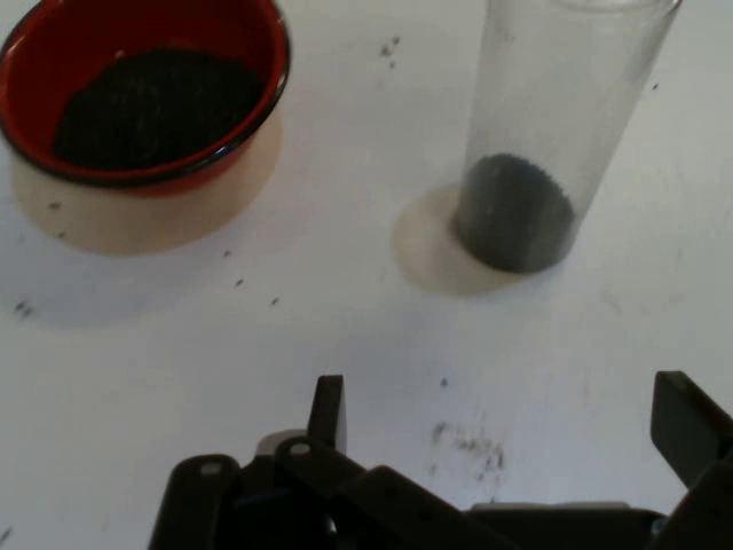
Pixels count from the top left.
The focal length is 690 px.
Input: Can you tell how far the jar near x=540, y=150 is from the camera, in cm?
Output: approx. 28.0 centimeters
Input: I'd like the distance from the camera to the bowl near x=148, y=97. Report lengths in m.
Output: approx. 0.379 meters
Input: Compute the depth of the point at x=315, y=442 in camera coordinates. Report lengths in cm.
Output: approx. 13.2 centimeters
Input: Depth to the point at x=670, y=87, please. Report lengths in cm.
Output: approx. 41.4 centimeters
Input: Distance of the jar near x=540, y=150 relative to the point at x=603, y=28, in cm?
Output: approx. 6.6 centimeters
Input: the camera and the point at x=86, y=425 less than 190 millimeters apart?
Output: no
